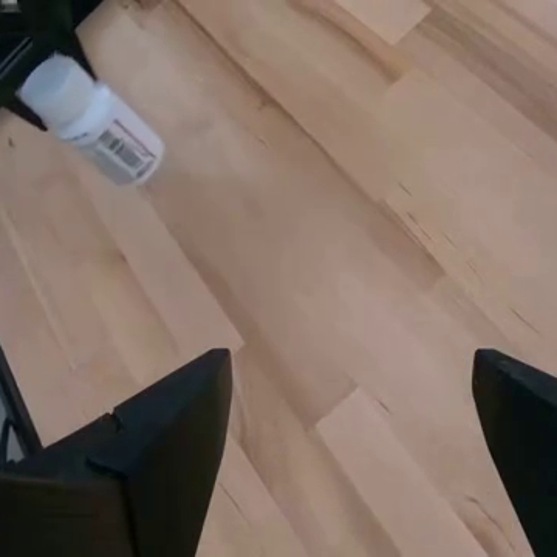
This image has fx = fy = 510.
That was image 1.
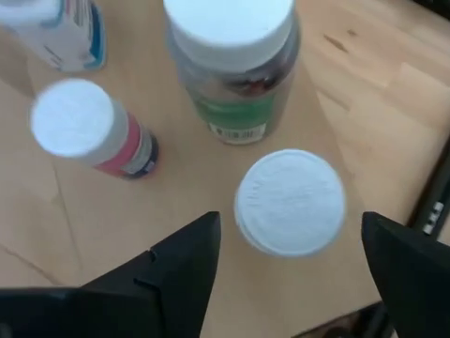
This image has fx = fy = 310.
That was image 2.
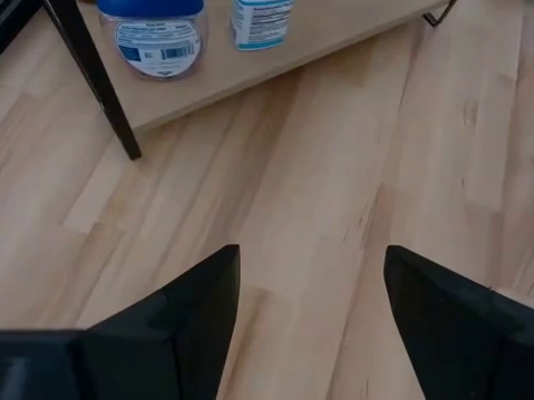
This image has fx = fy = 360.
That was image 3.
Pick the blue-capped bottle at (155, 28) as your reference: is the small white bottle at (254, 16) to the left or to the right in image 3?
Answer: right
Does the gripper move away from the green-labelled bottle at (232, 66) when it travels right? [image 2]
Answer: yes
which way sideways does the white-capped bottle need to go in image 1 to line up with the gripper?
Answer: right
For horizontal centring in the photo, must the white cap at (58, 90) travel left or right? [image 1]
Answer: right
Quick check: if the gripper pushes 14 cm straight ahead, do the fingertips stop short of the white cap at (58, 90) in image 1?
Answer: yes
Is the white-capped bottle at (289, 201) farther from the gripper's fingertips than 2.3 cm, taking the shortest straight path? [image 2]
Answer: no
